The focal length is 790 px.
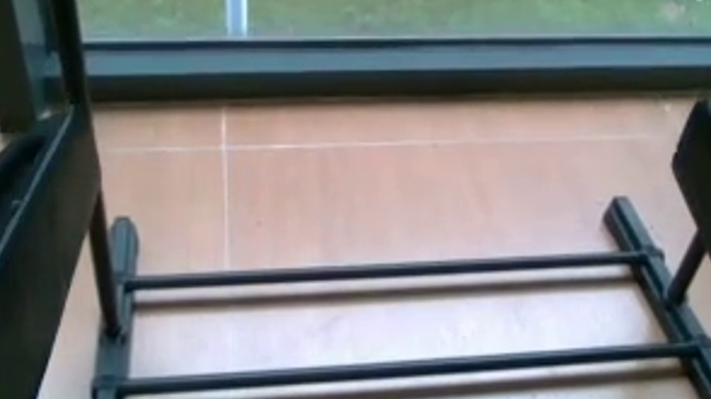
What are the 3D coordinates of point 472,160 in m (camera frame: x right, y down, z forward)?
(0.197, -0.067, 1.346)

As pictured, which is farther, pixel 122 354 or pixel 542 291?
pixel 542 291

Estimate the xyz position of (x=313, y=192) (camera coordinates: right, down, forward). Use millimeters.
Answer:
(-68, -13, 1247)

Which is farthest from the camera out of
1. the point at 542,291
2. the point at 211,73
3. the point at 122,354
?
the point at 211,73

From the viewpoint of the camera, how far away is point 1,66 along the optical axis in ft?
3.908

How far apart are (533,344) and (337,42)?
675mm

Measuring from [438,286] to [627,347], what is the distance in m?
0.257

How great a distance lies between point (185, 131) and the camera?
1330mm

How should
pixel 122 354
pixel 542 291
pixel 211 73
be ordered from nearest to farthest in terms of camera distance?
pixel 122 354 < pixel 542 291 < pixel 211 73

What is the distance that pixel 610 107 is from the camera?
59.16 inches

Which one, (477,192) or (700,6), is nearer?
(477,192)

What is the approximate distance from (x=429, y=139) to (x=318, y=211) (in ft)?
0.920

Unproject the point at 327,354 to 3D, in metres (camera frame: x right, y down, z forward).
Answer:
(-0.037, 0.194, 1.010)

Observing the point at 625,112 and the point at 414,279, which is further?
the point at 625,112

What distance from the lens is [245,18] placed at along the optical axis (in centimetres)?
139.8

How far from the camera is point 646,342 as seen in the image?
107.8cm

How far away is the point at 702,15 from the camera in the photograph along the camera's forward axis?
1527 mm

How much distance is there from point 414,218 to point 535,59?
45.1 cm

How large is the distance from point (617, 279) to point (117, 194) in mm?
754

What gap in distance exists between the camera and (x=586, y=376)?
1023mm

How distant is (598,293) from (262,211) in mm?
503

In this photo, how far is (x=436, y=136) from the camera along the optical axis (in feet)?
4.561

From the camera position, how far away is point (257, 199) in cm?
121.9
